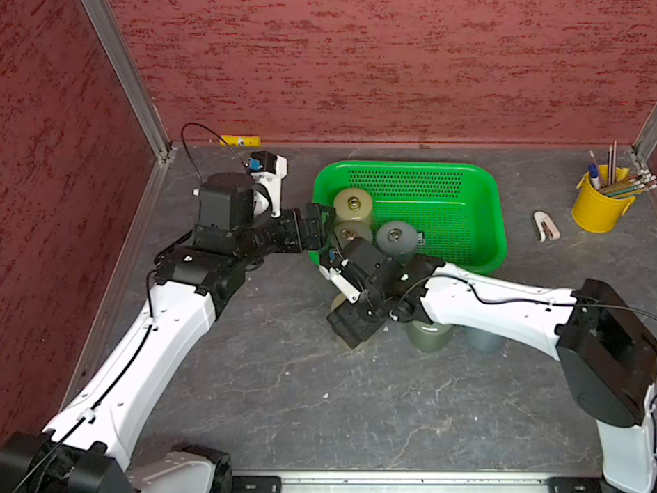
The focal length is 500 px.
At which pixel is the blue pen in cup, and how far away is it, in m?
(594, 172), 1.032 m
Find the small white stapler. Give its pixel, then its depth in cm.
(541, 219), 107.2 cm
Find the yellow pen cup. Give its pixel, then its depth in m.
(600, 209), 1.031 m
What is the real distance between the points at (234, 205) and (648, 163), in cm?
107.9
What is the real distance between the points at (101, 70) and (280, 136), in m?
0.407
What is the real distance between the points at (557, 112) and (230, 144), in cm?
79.4
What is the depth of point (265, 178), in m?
0.714
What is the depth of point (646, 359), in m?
0.520
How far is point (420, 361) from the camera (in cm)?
90.0
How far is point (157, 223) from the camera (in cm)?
110.3
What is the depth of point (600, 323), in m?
0.551
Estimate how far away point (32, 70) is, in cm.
80.6
